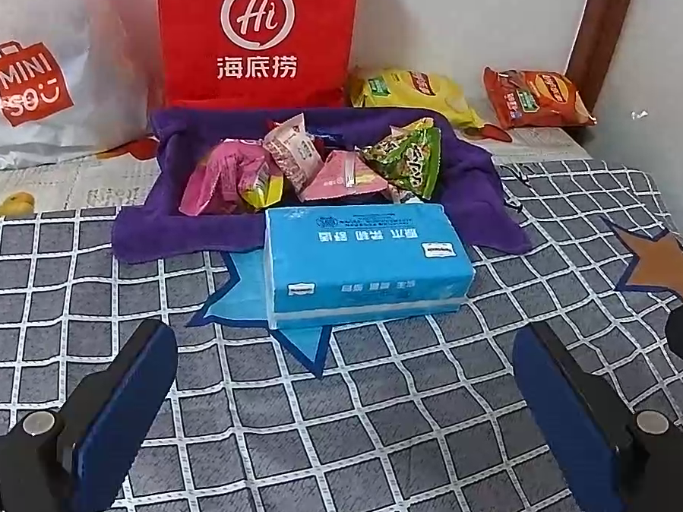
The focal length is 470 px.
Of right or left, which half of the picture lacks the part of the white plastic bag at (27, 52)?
right

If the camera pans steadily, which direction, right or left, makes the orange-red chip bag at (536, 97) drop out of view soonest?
left

